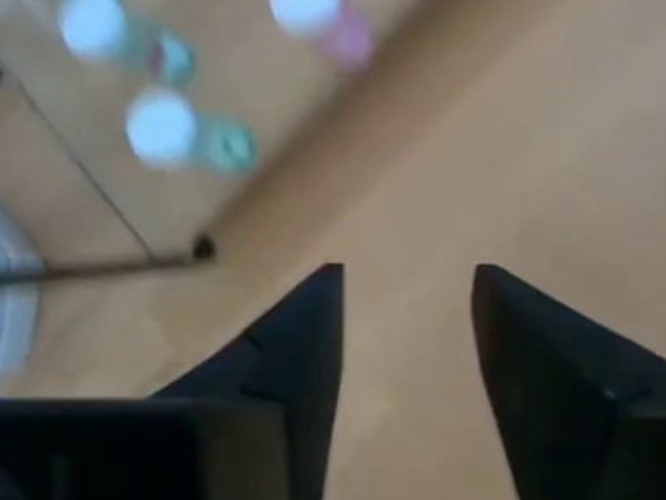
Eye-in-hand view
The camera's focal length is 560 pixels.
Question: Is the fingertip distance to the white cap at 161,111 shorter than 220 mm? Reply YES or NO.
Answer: YES

